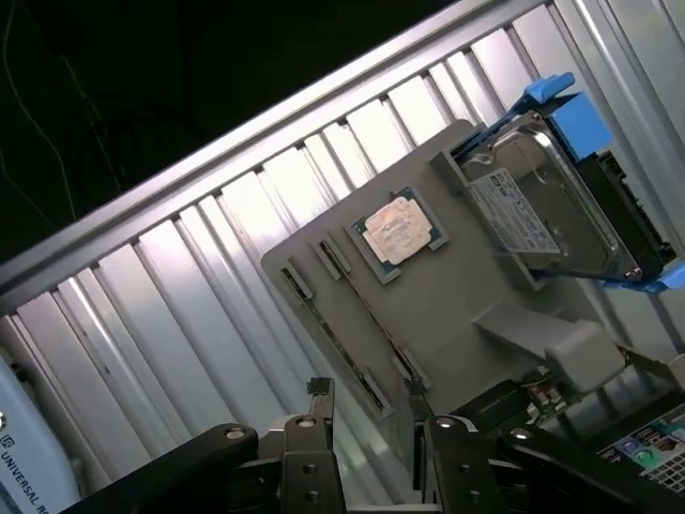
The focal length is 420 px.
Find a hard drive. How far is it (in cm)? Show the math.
Pixel: (562, 213)
Edges: (506, 126), (604, 279)
Size in the image = sqrt((604 - 506)**2 + (279 - 126)**2) = 182 px
Physical size ~ 9.9 cm
Distance = focal length * physical size / size in the image = 420 * 9.9 / 182 = 22.8 cm
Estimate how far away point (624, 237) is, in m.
0.20
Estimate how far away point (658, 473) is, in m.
0.30
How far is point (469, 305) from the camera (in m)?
0.34
